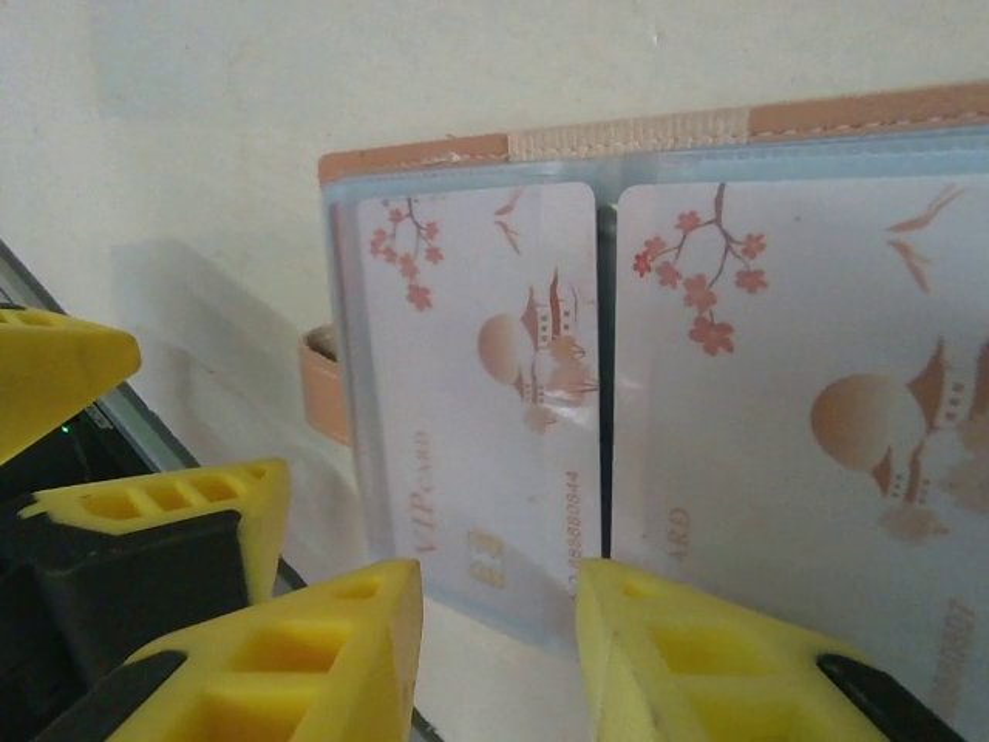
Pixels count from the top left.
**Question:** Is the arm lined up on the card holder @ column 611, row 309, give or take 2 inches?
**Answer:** yes

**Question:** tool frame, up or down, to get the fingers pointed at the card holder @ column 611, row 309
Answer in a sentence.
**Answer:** It's up in the gripper's frame.

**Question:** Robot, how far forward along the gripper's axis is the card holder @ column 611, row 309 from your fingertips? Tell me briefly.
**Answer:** 1 inch from the fingertips.

